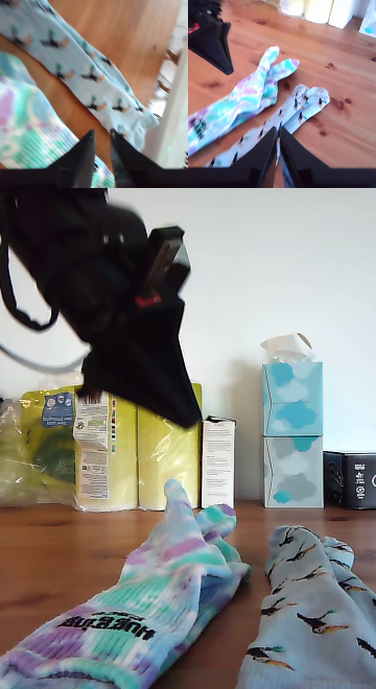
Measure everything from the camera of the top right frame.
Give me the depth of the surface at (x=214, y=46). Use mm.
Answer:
249 millimetres
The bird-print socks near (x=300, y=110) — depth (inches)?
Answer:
14.9 inches
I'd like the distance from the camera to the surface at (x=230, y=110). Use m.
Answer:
0.380 metres
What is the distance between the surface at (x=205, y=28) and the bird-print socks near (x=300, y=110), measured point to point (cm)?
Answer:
23.5 centimetres
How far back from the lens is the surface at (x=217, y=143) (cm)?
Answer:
35.0 centimetres
